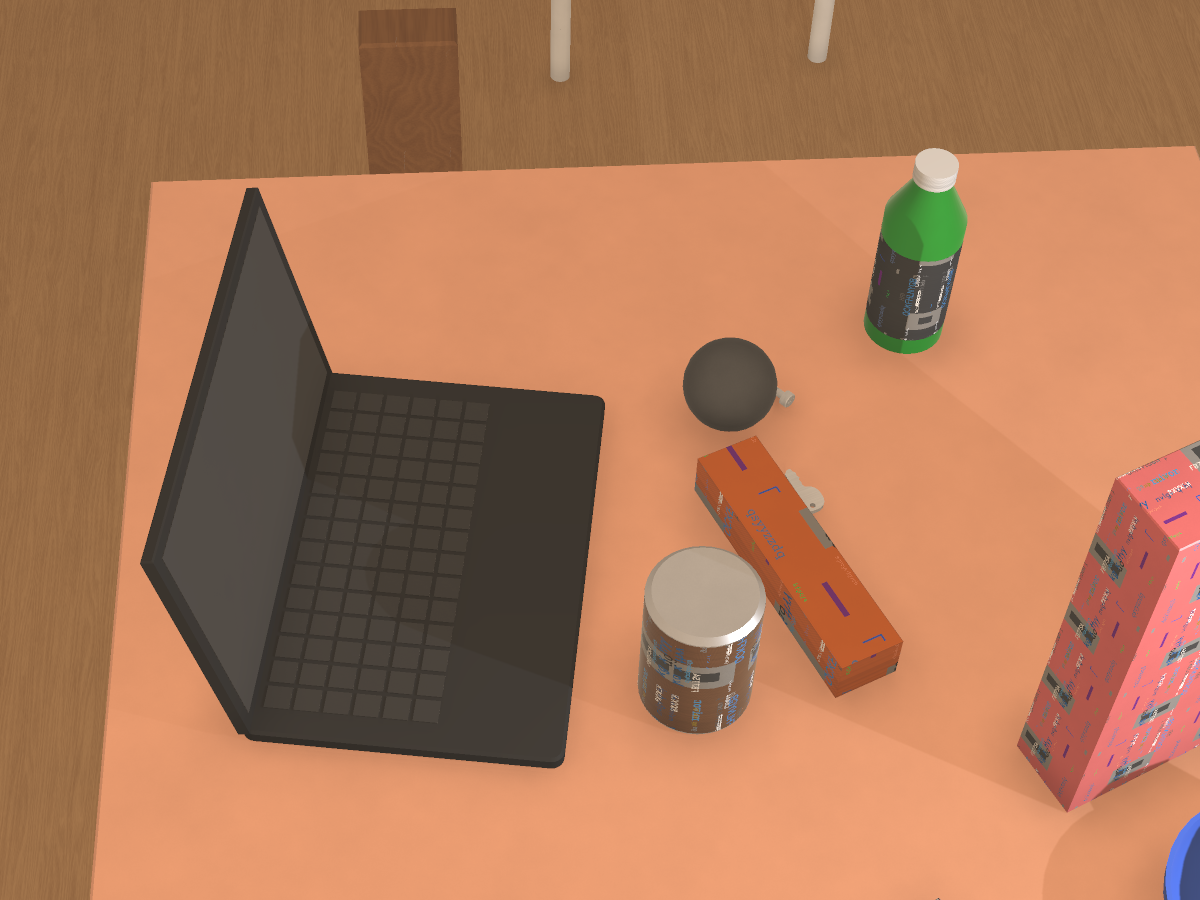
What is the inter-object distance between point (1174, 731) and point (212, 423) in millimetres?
620

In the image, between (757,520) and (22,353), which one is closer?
(757,520)

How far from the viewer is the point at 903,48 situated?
9.821 feet

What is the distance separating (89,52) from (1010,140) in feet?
4.37

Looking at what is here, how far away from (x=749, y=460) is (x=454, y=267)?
0.989 ft

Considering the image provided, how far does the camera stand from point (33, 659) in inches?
90.56

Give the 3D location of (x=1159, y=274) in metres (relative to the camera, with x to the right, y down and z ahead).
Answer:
(0.429, -0.135, 1.558)

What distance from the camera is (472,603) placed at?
1.34 meters

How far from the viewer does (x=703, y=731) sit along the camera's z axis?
4.226ft

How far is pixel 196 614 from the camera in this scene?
119.3 centimetres

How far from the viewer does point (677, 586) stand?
1232mm

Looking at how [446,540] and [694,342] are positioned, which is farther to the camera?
[694,342]

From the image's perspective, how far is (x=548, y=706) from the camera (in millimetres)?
1291

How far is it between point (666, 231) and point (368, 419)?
0.30 metres

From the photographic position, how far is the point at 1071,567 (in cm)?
138.4

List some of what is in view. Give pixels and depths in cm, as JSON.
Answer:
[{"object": "bottle", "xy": [917, 257], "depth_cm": 142.1}, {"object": "ball", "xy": [730, 384], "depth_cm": 140.0}]

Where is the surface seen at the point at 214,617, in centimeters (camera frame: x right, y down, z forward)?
(-23.2, 10.1, 122.1)

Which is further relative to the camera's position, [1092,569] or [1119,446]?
[1119,446]
